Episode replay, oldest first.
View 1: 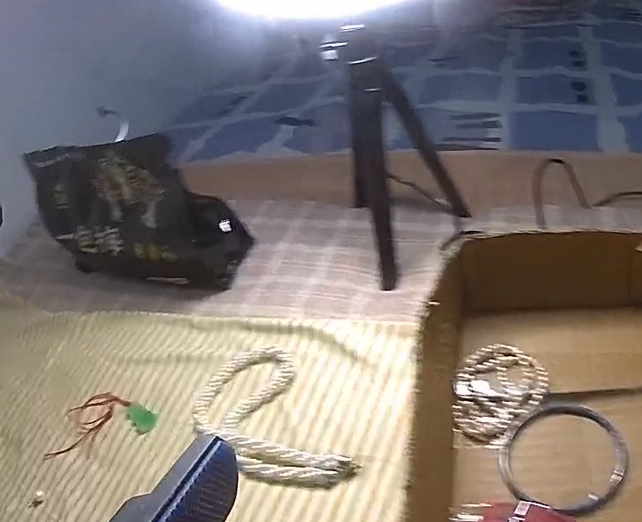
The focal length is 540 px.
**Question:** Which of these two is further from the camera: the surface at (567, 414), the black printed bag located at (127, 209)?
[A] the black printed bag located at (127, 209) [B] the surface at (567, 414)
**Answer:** [A] the black printed bag located at (127, 209)

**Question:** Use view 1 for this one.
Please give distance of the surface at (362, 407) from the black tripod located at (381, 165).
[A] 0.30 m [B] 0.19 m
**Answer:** [B] 0.19 m

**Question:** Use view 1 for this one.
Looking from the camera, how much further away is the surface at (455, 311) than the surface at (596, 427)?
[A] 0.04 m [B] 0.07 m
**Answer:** [B] 0.07 m

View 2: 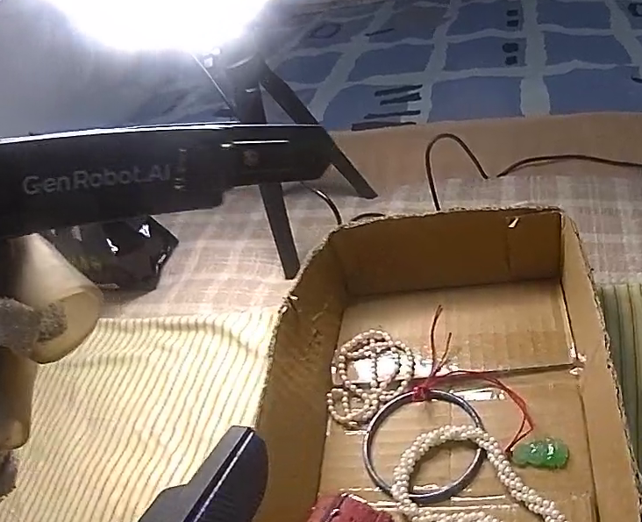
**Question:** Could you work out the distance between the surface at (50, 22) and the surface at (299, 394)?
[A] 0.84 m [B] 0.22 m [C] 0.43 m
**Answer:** [A] 0.84 m

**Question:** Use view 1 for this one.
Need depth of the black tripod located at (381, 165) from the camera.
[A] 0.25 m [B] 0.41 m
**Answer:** [B] 0.41 m

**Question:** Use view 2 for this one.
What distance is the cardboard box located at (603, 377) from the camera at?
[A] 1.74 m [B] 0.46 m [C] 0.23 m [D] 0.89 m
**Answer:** [C] 0.23 m

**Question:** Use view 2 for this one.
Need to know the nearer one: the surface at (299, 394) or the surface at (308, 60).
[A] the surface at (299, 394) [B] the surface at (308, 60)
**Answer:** [A] the surface at (299, 394)

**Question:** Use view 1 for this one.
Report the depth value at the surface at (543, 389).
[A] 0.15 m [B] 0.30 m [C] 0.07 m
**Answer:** [B] 0.30 m

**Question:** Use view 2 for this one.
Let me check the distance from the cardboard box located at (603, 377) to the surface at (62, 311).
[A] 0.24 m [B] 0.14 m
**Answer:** [A] 0.24 m

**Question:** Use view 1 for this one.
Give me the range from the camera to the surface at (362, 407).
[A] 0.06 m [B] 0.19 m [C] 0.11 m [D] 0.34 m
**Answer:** [D] 0.34 m

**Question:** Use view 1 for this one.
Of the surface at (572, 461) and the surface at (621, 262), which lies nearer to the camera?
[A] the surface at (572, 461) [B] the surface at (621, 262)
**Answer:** [A] the surface at (572, 461)

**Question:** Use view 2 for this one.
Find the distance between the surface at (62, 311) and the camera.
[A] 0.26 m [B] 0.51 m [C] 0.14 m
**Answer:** [C] 0.14 m

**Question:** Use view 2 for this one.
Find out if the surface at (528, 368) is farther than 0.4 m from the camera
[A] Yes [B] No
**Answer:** [B] No

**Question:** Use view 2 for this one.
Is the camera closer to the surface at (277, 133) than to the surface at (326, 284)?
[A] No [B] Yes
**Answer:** [B] Yes

